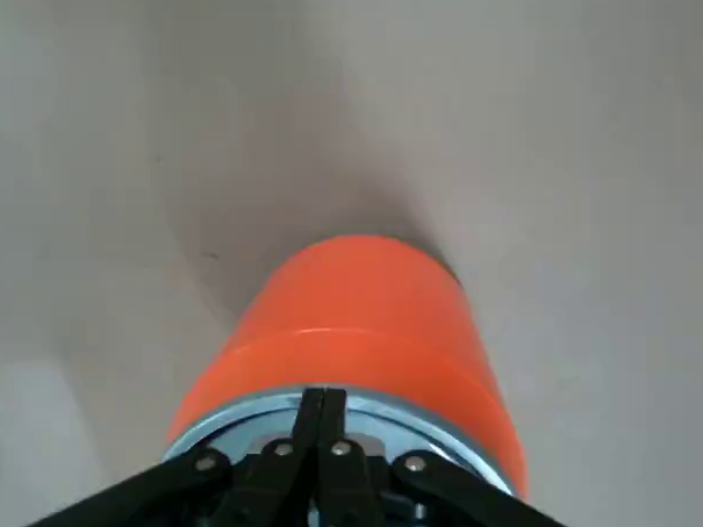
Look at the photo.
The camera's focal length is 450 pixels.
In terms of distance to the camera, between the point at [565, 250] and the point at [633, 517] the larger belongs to the point at [633, 517].
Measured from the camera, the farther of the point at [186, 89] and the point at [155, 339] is the point at [155, 339].
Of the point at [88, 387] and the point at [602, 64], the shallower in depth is the point at [602, 64].
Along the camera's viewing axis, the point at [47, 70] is 0.320 meters out.
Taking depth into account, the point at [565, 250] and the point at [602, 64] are 0.127 meters apart.
